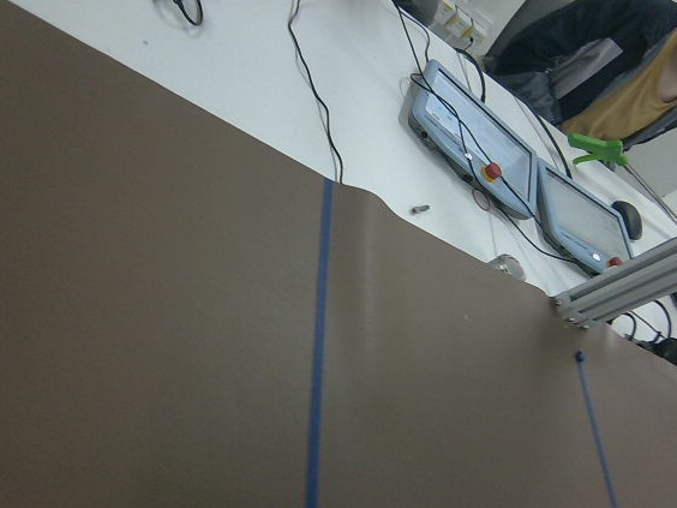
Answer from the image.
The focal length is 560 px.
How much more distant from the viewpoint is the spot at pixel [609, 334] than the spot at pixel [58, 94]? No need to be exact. Approximately 38cm
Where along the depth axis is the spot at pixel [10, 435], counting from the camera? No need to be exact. Approximately 31cm
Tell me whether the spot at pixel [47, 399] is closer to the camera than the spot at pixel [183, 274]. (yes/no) Yes
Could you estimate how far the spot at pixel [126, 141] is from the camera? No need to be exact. Approximately 45cm
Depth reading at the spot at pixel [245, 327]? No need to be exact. Approximately 44cm
